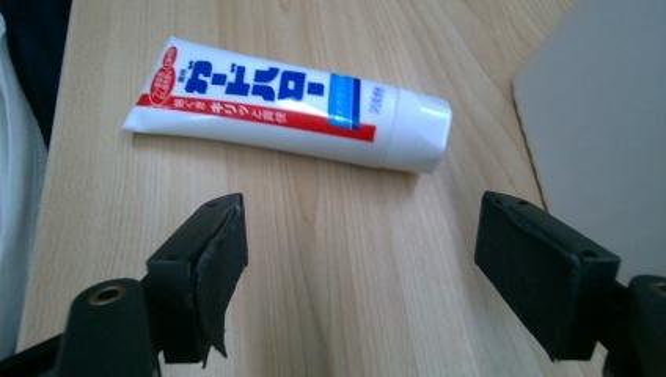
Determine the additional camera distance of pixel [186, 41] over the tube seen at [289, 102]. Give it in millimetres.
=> 25
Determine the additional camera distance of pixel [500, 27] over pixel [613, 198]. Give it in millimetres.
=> 94
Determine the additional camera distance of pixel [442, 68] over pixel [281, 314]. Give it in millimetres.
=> 65
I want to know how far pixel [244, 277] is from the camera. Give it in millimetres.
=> 152
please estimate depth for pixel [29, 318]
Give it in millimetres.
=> 136
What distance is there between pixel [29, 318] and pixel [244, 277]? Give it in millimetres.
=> 85
